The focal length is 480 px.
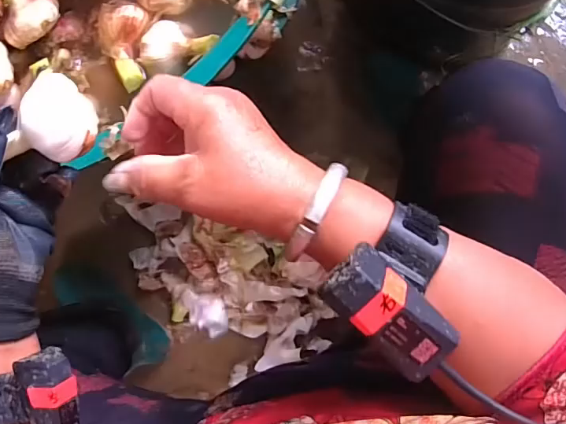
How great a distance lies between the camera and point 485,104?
0.928 ft

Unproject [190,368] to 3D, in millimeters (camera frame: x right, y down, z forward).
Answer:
(-145, 257, 750)

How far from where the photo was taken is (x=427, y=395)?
286 millimetres

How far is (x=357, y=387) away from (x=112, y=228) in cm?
55.1

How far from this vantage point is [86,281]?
74.4 cm

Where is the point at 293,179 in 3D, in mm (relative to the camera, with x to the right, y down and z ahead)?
(6, -17, 248)

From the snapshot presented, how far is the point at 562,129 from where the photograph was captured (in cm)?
27.3

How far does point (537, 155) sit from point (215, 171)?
19.2 cm

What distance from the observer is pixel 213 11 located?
43.1 cm

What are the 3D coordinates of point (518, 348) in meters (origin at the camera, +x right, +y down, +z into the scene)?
(0.129, 0.074, 0.234)

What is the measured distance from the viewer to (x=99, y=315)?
569 mm

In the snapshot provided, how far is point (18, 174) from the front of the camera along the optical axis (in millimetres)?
293

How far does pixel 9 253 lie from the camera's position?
0.258 metres

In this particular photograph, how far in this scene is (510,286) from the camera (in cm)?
24.3
